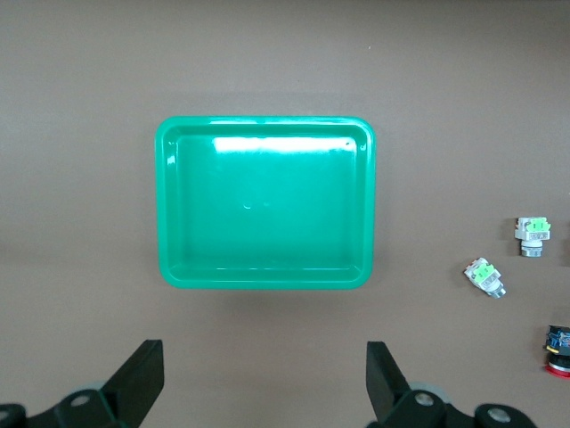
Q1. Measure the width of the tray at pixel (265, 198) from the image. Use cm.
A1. Around 33.1 centimeters.

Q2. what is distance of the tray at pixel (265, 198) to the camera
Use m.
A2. Around 0.553 meters.

